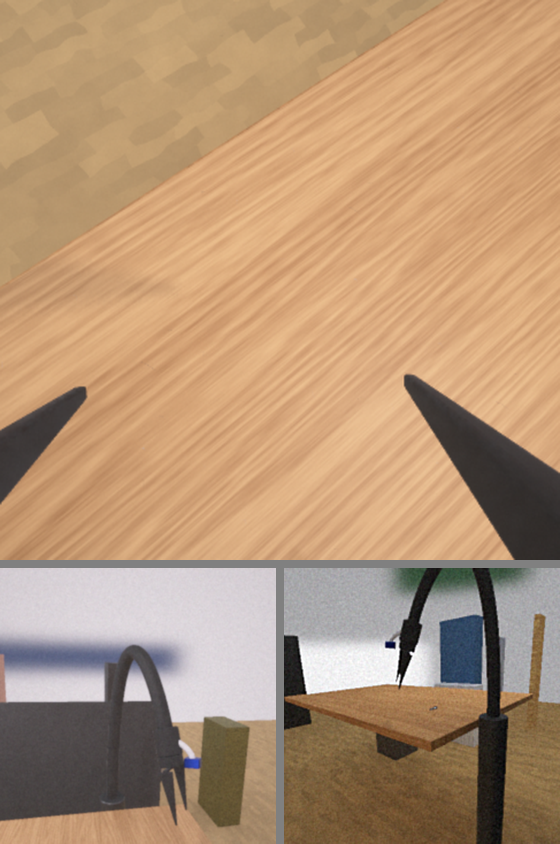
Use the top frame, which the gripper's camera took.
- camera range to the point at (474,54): 29 centimetres.
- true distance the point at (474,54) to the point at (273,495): 33 centimetres.
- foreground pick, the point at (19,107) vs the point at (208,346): The point at (208,346).
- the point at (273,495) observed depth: 23 centimetres.
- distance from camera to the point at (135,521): 22 centimetres.
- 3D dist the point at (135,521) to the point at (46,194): 98 centimetres.
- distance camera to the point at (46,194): 98 centimetres.
